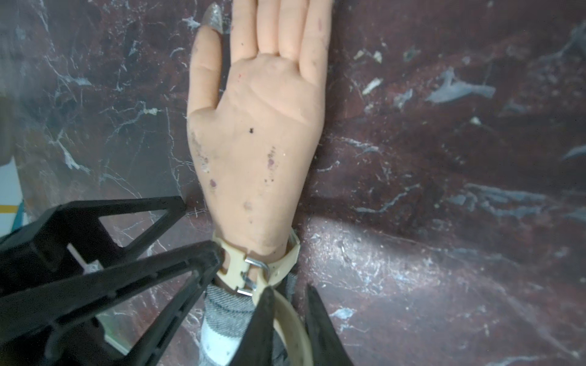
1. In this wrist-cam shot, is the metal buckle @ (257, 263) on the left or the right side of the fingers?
left
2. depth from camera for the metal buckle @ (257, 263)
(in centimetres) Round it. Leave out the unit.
11
